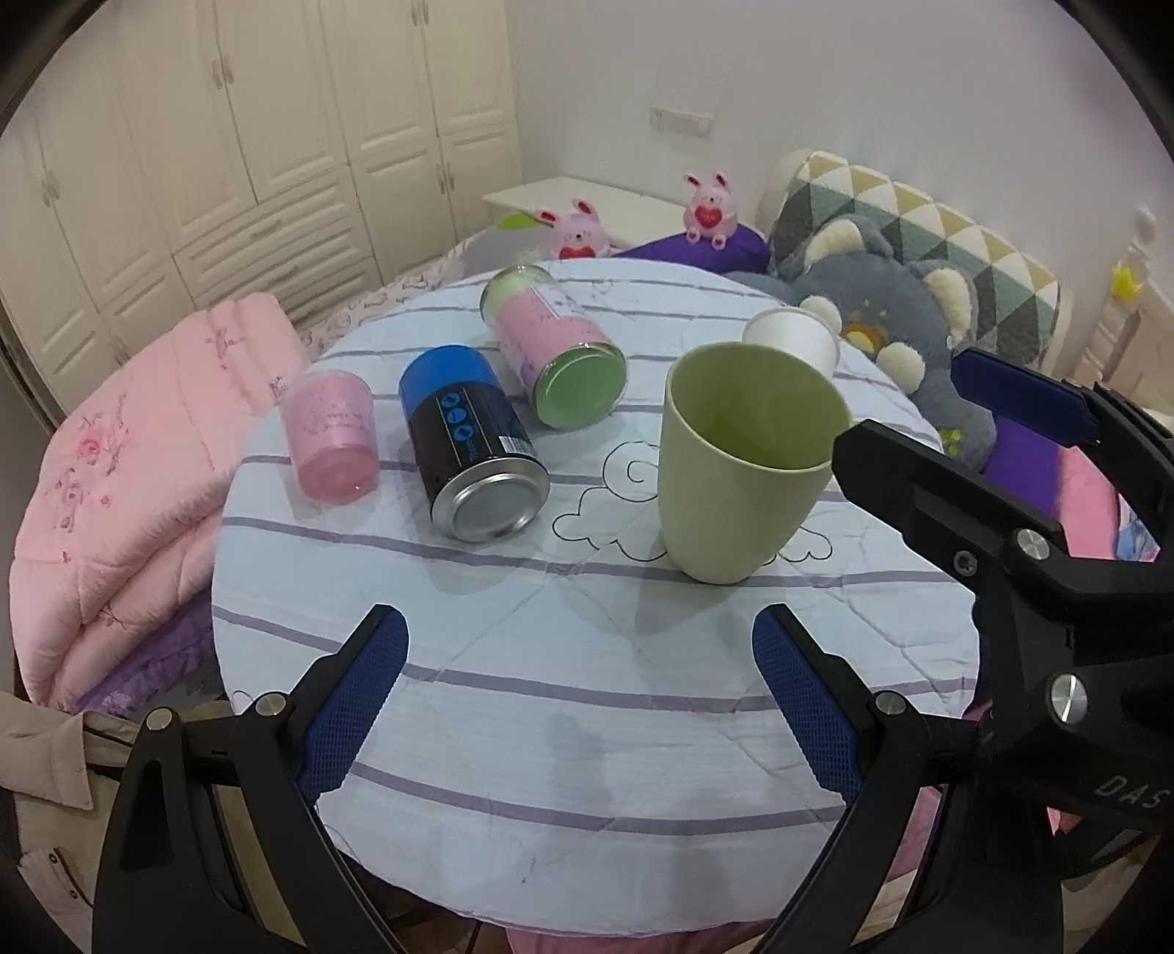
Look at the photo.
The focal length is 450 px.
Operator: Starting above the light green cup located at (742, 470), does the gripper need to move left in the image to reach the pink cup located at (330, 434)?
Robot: Yes
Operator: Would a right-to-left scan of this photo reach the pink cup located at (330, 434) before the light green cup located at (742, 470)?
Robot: No
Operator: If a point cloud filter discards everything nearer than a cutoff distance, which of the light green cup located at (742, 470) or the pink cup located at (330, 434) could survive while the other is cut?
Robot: The pink cup
